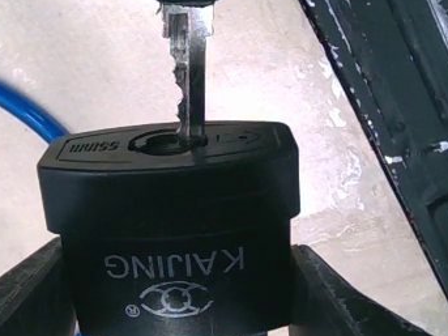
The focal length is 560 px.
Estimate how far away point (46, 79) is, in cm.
34.3
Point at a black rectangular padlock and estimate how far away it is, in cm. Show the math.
Pixel: (169, 215)
Endpoints: (62, 239), (289, 228)
Apparent span = sqrt((289 - 62)^2 + (239 - 228)^2) = 227 px
Physical span ≈ 5.0 cm
Depth = focal length * physical span / apparent span = 560 * 5.0 / 227 = 12.3 cm
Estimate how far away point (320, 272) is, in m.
0.115
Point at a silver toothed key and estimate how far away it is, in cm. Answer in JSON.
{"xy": [187, 21], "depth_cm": 11.7}
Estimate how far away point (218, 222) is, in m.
0.119
